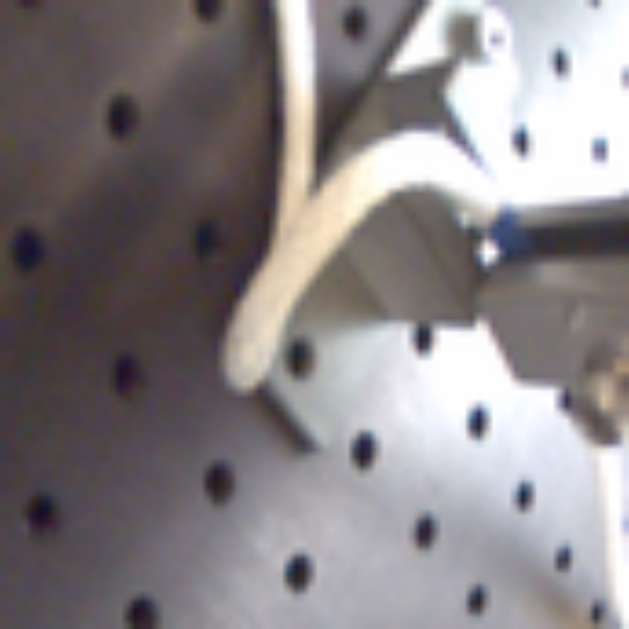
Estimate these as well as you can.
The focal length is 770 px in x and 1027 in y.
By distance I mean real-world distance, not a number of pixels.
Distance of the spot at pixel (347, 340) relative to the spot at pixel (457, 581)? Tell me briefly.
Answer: About 2.3 inches.
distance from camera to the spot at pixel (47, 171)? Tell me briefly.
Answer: Around 4.8 inches.
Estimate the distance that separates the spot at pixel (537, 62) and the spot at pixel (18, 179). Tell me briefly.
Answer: Around 5.1 inches.
